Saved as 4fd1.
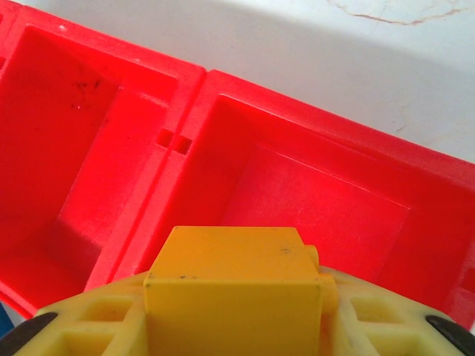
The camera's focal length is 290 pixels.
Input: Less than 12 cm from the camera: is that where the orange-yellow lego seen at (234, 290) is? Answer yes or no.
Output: yes
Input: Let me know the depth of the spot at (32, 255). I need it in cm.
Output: 21.1 cm
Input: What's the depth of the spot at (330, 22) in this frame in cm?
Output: 19.5 cm
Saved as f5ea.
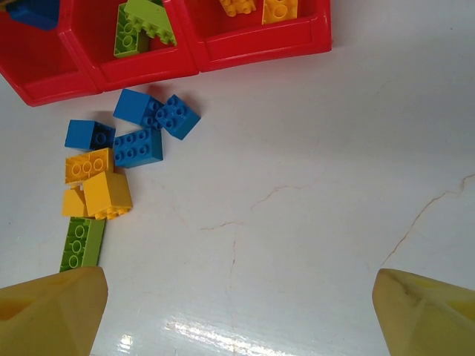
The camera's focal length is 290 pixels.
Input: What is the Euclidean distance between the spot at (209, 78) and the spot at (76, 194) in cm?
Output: 18.6 cm
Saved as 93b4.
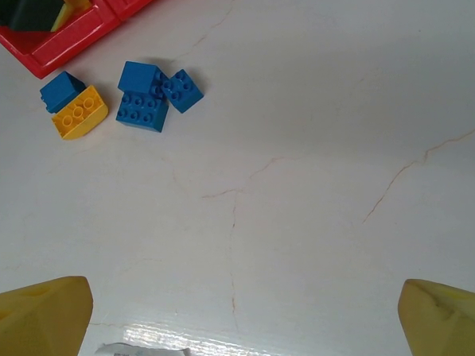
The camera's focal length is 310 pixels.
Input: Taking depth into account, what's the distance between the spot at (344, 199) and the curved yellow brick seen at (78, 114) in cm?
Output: 30.2 cm
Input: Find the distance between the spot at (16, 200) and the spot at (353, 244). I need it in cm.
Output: 38.9 cm
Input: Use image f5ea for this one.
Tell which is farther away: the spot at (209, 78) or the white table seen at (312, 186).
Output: the spot at (209, 78)
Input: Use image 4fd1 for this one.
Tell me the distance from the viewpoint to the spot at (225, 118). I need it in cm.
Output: 13.9 cm
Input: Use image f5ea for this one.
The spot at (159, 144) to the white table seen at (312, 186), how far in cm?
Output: 16.2 cm
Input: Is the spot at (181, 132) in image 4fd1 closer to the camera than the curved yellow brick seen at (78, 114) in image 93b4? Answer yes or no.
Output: yes
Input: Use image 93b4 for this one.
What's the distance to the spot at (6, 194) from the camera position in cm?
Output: 38.5 cm
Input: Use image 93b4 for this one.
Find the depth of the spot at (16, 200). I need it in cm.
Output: 37.9 cm
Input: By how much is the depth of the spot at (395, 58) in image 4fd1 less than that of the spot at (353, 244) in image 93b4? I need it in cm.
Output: 10.3 cm
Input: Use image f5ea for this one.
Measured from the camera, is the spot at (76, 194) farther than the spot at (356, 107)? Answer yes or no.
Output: yes
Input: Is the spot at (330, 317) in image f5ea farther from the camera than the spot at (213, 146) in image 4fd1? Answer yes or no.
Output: yes
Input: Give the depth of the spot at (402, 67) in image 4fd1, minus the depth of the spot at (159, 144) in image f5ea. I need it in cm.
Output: -12.8 cm
